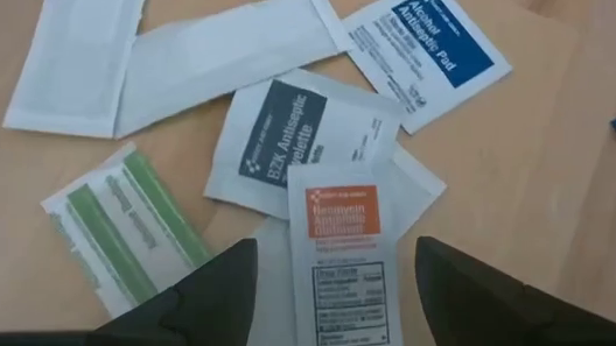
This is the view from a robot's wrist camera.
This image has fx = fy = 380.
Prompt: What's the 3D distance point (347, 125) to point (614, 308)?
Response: approximately 10.4 cm

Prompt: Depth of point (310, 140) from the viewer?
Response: approximately 12.6 cm

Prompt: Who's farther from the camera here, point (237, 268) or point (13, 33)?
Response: point (13, 33)

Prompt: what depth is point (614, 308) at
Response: approximately 11.9 cm

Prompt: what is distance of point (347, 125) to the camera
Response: approximately 12.8 cm

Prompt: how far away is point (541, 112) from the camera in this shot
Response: approximately 13.8 cm

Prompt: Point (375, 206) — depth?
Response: approximately 11.6 cm

